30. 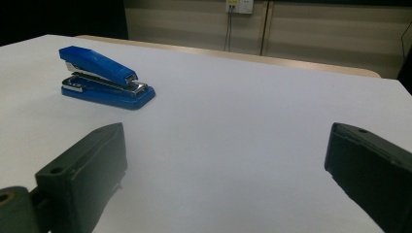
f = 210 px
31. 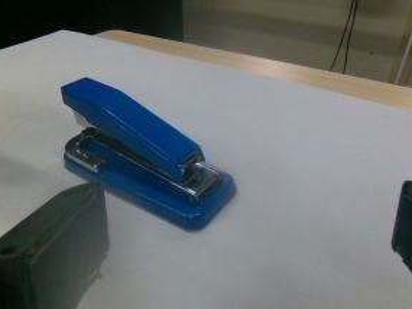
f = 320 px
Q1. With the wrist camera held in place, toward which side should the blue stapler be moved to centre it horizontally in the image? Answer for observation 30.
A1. right

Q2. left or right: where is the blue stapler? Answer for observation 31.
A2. left

